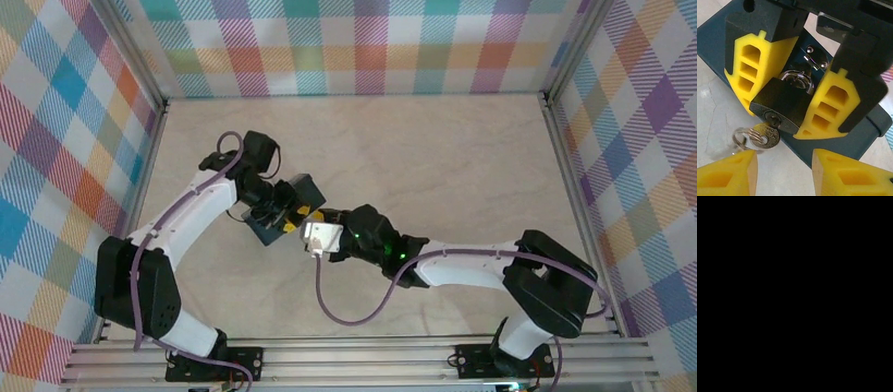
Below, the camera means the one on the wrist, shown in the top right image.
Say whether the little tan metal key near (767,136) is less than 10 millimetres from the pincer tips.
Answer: Nope.
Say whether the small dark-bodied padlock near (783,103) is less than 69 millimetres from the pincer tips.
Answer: Yep.
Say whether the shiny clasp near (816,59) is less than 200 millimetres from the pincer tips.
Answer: Yep.
